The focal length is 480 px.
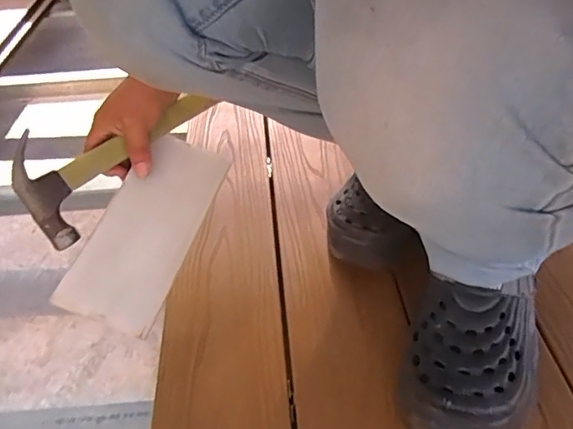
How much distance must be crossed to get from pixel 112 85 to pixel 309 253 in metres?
0.702

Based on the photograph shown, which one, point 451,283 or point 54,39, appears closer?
point 451,283

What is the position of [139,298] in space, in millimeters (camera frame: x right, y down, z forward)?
(-152, 87, 493)

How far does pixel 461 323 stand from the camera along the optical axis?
18.40 inches

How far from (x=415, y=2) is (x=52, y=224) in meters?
0.472

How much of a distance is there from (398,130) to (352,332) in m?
0.420

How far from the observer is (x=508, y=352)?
1.500 feet

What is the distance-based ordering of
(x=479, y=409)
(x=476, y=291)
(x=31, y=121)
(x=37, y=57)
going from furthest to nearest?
(x=37, y=57)
(x=31, y=121)
(x=476, y=291)
(x=479, y=409)

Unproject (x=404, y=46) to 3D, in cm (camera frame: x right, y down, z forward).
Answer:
(3.6, -5.2, 14.8)

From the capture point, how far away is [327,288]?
587 mm

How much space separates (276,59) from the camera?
0.398 m

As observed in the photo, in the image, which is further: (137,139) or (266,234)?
(266,234)

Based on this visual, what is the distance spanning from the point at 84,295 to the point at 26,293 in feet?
1.180

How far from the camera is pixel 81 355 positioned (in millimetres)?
687

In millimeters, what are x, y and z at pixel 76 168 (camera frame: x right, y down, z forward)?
(-227, -50, 516)

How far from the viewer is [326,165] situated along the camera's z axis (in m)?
0.764

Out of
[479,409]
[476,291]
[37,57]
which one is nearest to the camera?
[479,409]

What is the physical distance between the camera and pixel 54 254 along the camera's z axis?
0.809 meters

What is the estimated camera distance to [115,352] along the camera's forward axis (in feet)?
2.263

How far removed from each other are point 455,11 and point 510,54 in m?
0.020

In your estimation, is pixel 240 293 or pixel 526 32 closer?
pixel 526 32

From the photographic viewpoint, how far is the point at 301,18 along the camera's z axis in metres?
0.368

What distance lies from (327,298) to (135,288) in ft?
0.736
